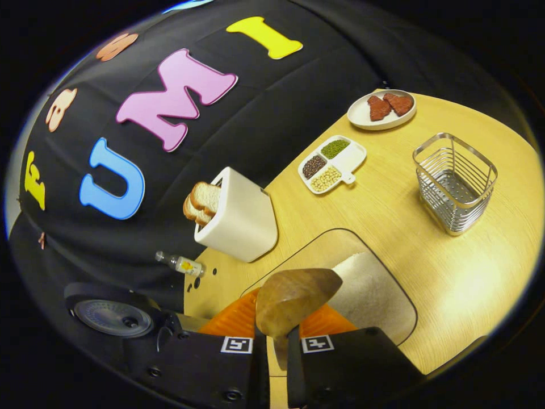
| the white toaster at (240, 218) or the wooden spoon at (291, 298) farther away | the white toaster |
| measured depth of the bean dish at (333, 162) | 39.2 cm |
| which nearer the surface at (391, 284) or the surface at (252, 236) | the surface at (391, 284) |
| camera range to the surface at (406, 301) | 14.8 cm |
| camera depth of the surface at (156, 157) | 50.8 cm |
